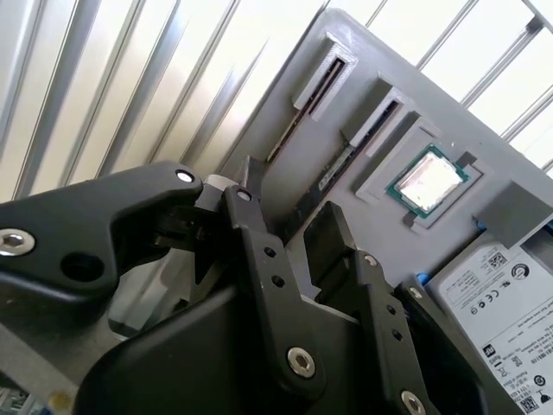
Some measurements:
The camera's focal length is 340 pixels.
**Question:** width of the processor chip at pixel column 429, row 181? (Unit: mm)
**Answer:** roughly 36 mm

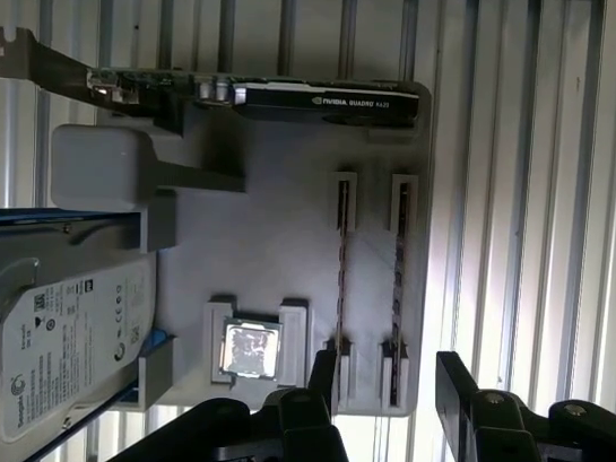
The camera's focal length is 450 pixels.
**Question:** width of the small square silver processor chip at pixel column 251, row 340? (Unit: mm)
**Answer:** roughly 36 mm

